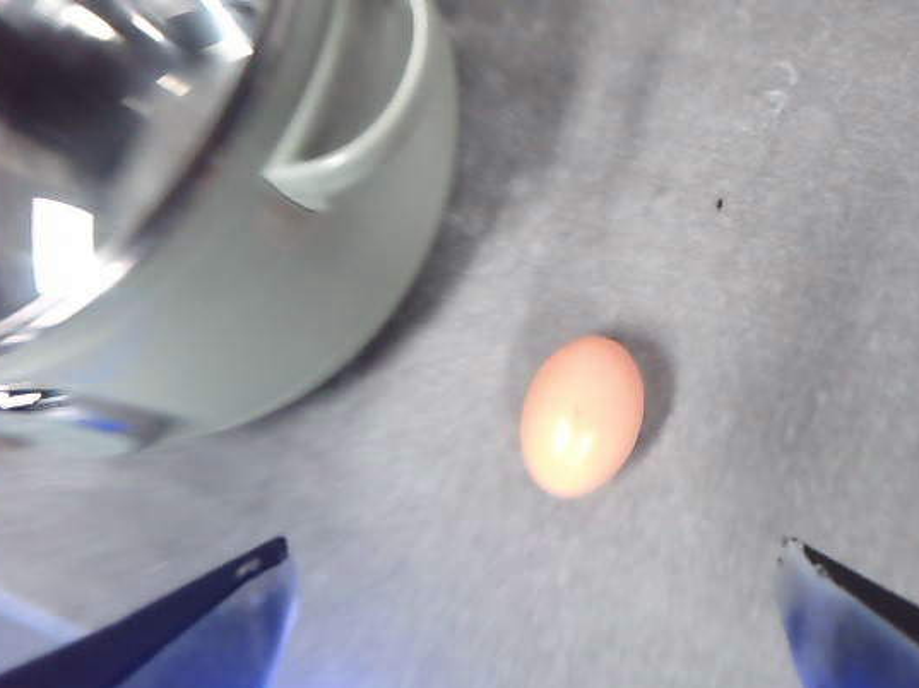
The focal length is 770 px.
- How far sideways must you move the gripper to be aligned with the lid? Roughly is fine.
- left by 19 centimeters
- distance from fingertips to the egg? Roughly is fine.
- approximately 14 centimeters
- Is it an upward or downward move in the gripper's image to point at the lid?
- up
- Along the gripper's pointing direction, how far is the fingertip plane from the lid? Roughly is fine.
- approximately 25 centimeters
